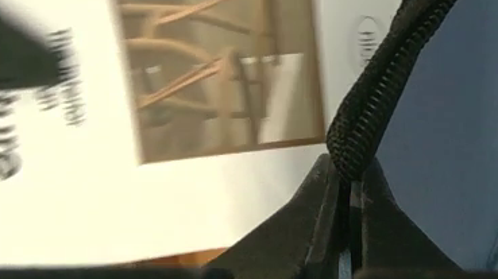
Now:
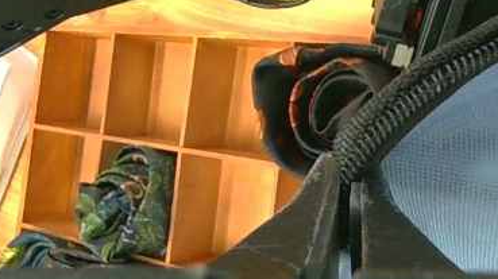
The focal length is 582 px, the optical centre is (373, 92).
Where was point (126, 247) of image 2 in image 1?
out of view
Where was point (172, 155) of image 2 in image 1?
hidden
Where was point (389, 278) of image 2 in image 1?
on the gripper
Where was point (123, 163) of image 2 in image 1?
out of view
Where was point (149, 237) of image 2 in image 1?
out of view
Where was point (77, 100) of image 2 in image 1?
out of view
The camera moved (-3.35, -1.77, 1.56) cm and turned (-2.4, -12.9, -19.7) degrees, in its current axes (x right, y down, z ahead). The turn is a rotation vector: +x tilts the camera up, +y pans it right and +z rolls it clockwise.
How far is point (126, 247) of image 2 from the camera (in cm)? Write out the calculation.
Same point in image 1: out of view, so can't triangulate
Depth ≈ 40.5 cm
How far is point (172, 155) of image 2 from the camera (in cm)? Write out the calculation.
Same point in image 1: hidden, so can't triangulate
Depth ≈ 42.6 cm
